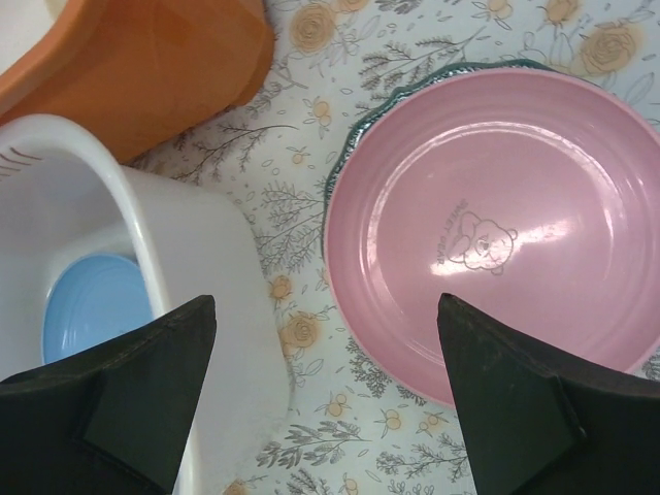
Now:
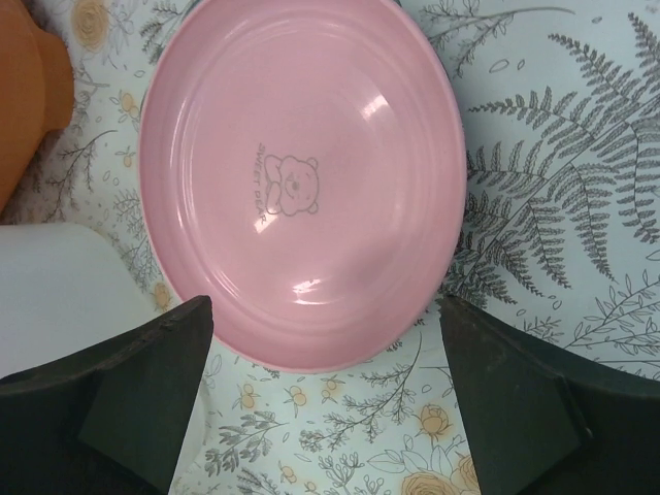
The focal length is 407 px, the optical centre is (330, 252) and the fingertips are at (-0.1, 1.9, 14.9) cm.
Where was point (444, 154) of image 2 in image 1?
out of view
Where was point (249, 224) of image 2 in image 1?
[424, 261]
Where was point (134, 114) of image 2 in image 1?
[324, 122]
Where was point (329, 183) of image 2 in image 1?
[523, 255]
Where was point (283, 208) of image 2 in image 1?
[465, 260]
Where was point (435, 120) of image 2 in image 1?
out of view
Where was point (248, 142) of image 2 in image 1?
[451, 194]
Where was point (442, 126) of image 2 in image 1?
out of view
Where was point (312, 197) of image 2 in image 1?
[501, 261]
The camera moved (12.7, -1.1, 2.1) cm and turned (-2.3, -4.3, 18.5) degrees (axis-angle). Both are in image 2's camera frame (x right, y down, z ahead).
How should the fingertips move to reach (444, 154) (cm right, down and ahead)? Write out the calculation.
Same point in image 1: out of view, so can't triangulate
Depth ≈ 16.7 cm
Right of the camera = (x - centre x) · depth / focal length = (444 - 330) · 16.7 / 407 = 4.7 cm
Down from the camera = (y - centre y) · depth / focal length = (154 - 252) · 16.7 / 407 = -4.0 cm
Offset = (right, down, depth) - fingertips = (4.7, -4.0, 16.7) - (-0.1, 1.9, 14.9) = (4.8, -5.9, 1.8) cm
Would the fingertips close on that exact spot? no
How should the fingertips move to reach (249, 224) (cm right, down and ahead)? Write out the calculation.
Same point in image 1: (424, 261)
Lens distortion: small
With the camera's turn undone = (424, 261) rotated by (2.3, 4.3, -18.5) degrees = (452, 209)
Parallax in x = 452 - 249 = 203 px
Pixels from centre = 452 - 330 = 122 px
Depth = (focal length · move right - pixels from centre · move ahead) / parallax = (407 · 12.7 - 122 · 2.1) / 203 = (5168.9 - 256.2) / 203 = 4912.7 / 203 = 24.2 cm
Right of the camera = (x - centre x) · depth / focal length = (249 - 330) · 24.2 / 407 = -4.8 cm
Down from the camera = (y - centre y) · depth / focal length = (224 - 252) · 24.2 / 407 = -1.7 cm
Offset = (right, down, depth) - fingertips = (-4.8, -1.7, 24.2) - (-0.1, 1.9, 14.9) = (-4.7, -3.6, 9.3) cm
Would the fingertips close on that exact spot? no
